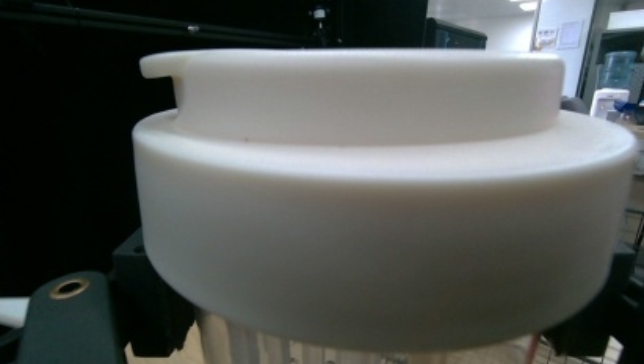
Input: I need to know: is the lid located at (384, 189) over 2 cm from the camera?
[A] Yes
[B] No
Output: A
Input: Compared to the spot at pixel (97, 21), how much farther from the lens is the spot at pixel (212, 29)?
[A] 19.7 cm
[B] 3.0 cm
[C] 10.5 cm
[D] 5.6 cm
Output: A
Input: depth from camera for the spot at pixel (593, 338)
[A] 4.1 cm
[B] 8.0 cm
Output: B
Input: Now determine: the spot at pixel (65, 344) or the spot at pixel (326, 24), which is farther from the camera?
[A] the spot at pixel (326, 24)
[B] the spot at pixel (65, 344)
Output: A
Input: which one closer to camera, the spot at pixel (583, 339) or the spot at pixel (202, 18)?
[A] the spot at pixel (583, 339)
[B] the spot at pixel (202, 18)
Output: A
